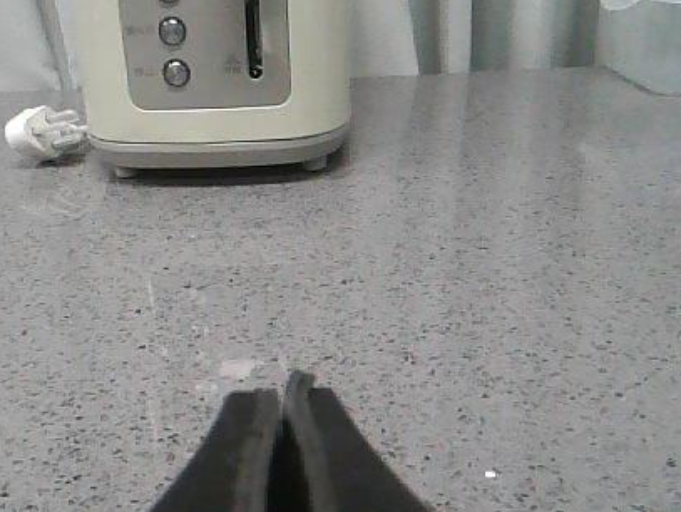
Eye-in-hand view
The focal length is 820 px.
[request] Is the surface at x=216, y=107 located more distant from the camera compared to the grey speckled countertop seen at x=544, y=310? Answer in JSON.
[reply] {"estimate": true}
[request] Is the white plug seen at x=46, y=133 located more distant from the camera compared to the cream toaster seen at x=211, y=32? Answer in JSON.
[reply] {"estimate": true}
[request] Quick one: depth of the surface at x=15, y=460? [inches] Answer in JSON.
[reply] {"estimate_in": 9.3}
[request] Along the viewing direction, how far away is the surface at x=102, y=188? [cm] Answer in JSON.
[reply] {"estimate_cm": 44.6}
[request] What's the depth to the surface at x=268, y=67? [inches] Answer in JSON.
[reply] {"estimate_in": 16.3}
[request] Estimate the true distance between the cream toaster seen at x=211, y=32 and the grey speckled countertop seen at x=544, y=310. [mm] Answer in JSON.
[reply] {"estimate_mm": 212}
